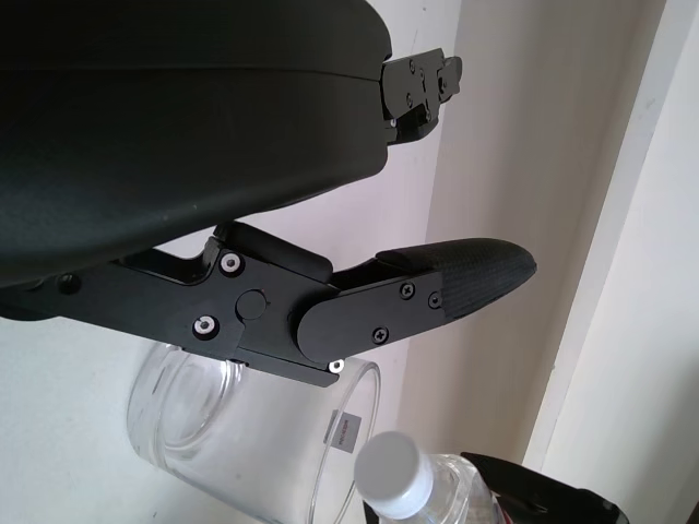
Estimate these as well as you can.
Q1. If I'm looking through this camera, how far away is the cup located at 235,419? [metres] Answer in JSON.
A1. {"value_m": 0.20}

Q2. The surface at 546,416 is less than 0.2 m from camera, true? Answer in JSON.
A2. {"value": false}

